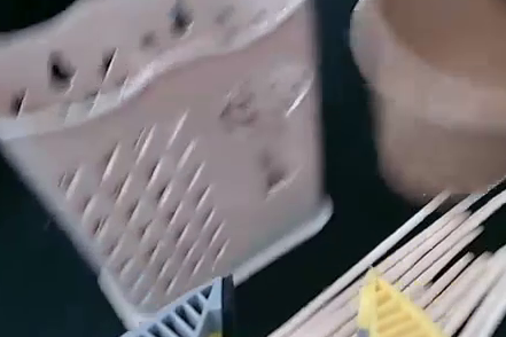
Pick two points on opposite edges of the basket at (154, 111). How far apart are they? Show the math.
Actual span ≈ 13.5 cm
Edge pixels: (35, 191), (314, 71)
Span in pixels = √((314 - 35)² + (191 - 71)²) = 304 px
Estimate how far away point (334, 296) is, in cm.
28.5
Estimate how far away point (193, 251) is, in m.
0.26
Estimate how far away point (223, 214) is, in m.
0.26
